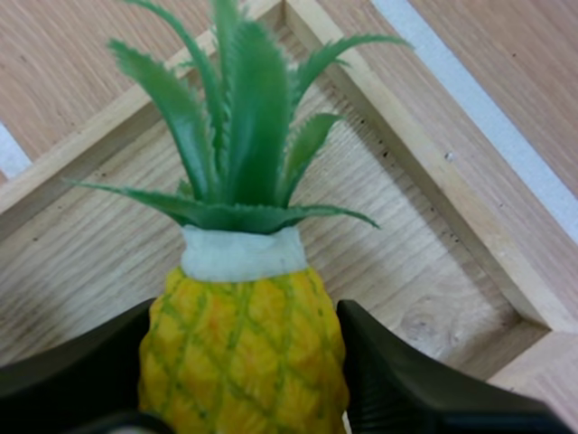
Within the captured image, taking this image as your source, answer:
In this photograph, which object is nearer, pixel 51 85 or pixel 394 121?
pixel 394 121

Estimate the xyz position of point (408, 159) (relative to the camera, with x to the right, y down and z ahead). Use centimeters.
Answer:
(4.2, -2.1, 12.5)

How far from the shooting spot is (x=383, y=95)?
120 millimetres

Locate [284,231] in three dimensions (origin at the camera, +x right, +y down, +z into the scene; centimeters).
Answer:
(-0.2, 0.3, 8.8)

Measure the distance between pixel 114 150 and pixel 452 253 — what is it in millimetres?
134

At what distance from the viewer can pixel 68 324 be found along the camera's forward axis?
0.441 ft

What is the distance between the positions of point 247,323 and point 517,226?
0.12 m

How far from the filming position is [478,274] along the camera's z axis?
131 millimetres

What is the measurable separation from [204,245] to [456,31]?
0.14 m

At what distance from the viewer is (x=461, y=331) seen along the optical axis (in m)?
0.13

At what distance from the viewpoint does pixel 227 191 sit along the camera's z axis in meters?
0.08

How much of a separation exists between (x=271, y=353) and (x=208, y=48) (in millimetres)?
103

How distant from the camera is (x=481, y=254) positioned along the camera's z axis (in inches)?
4.89

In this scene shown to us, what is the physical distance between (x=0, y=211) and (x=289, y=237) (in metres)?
0.11

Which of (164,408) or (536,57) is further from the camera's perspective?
(536,57)

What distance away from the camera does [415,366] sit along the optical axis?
72mm

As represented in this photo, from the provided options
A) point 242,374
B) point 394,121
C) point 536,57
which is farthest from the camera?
point 536,57

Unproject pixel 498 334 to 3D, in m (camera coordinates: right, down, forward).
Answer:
(0.077, 0.043, 0.129)

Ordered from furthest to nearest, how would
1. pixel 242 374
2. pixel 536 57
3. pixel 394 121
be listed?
pixel 536 57 → pixel 394 121 → pixel 242 374

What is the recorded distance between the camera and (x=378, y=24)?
0.478ft

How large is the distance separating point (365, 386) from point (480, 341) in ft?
0.23

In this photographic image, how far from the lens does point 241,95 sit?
0.236 feet

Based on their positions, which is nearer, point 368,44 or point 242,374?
point 242,374
